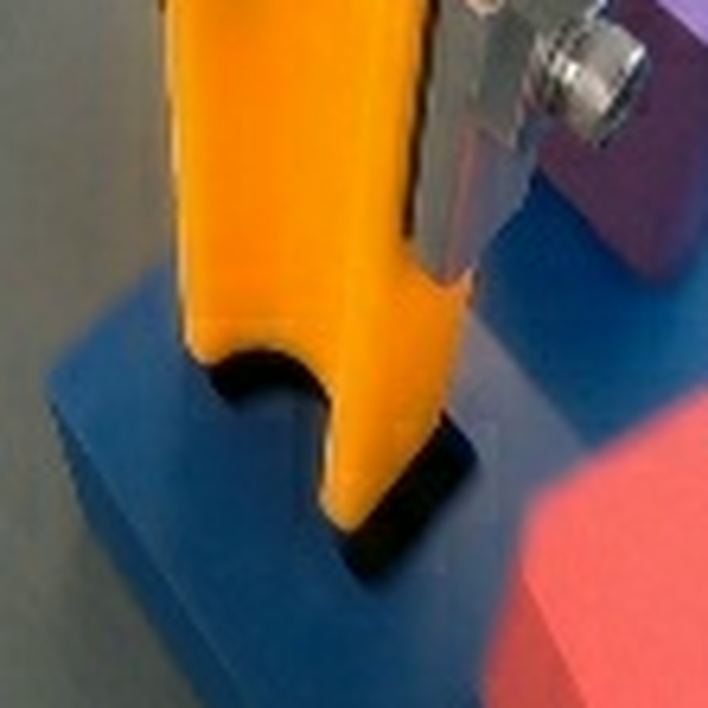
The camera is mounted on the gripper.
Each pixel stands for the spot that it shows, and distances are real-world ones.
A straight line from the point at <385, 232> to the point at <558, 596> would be 44 millimeters long.
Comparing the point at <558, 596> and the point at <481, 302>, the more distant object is the point at <481, 302>.
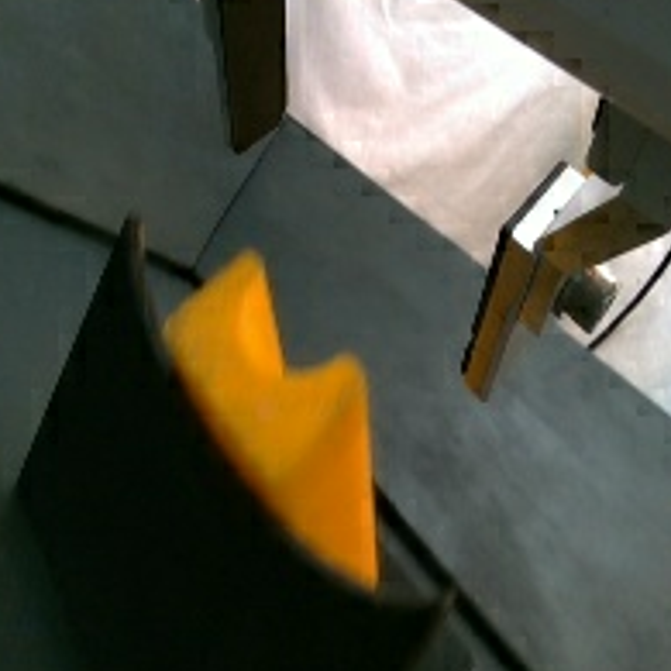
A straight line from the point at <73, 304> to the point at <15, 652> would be 187 millimeters long.
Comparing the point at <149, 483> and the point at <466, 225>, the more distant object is the point at <466, 225>.
